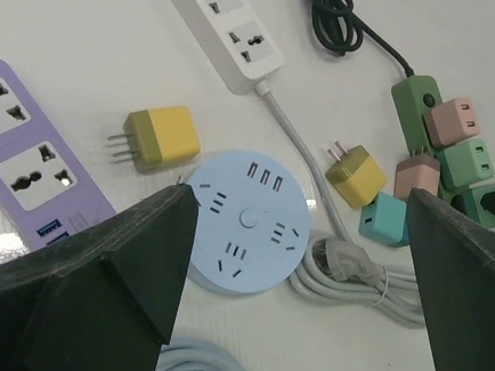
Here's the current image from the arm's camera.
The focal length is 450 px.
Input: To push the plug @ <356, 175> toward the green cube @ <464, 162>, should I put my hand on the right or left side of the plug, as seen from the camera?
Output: left
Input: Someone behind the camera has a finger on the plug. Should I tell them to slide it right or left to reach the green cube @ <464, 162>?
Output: right
